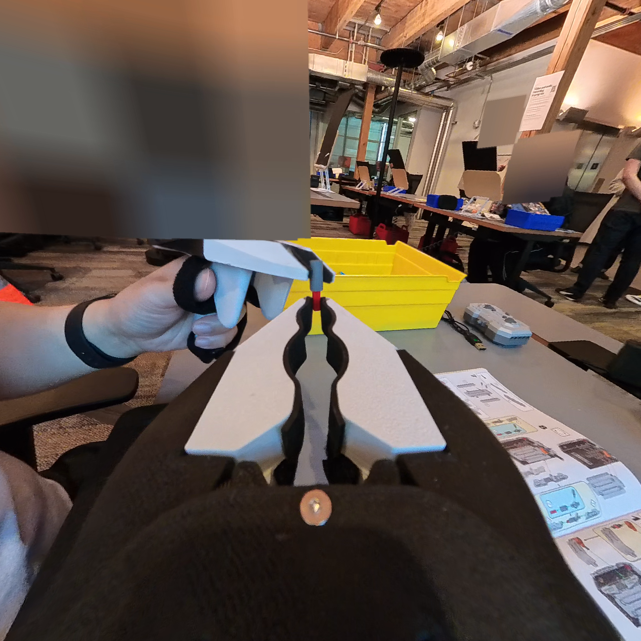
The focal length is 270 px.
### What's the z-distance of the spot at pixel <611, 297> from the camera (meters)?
2.71

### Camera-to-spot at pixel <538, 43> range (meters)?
4.30

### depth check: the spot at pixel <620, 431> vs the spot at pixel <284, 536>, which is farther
spot at pixel <620, 431>

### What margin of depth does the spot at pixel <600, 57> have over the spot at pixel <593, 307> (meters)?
1.57

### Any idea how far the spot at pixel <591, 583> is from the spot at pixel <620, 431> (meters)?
0.21

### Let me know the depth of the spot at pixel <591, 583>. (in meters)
0.17

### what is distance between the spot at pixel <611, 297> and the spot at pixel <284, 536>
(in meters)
3.98

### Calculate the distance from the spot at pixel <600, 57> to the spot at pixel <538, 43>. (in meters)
0.98

